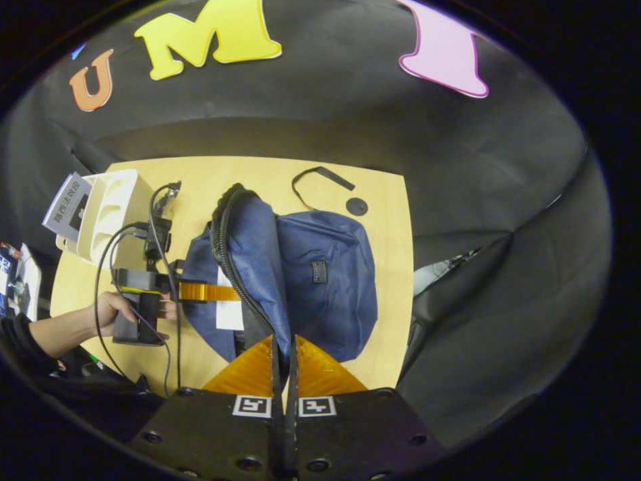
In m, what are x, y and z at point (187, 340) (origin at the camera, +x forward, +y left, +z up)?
(0.362, 0.285, -0.252)

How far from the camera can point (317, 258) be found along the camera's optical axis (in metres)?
0.428

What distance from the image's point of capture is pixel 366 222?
520 mm

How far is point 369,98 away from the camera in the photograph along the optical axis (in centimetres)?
33.4

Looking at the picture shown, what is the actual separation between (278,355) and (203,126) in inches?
24.37

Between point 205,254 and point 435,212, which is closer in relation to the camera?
point 205,254

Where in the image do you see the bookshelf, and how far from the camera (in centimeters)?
(116, 205), 29.8 centimeters

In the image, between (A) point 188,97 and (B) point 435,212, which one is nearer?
(A) point 188,97

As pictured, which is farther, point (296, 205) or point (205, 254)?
point (296, 205)

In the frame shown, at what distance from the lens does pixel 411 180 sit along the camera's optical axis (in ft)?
1.887

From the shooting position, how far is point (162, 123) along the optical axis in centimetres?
41.8

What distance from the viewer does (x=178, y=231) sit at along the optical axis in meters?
0.473

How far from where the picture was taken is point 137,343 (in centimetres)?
17.4

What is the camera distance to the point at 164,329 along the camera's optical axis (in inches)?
14.29

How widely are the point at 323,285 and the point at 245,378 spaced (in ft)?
1.076

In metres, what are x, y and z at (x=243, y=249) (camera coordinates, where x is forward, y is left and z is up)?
(0.149, 0.055, -0.008)

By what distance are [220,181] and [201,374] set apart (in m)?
0.572

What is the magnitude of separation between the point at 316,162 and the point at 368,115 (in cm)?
25.1

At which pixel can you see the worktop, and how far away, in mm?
(381, 199), 556 mm
